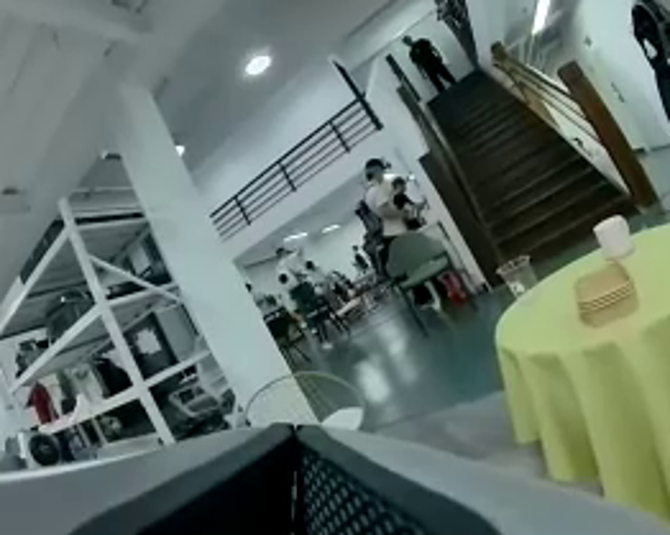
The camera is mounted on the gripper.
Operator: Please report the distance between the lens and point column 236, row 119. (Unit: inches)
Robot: 312.7 in.
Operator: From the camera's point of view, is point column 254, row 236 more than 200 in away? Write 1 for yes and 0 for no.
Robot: 1
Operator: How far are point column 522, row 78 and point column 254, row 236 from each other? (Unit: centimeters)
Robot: 552.2 cm.
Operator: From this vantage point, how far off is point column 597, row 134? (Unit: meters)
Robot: 2.595 m.
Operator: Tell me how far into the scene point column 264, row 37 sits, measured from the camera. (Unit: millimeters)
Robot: 6511 mm.
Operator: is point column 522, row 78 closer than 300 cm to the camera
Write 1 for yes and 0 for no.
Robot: 0
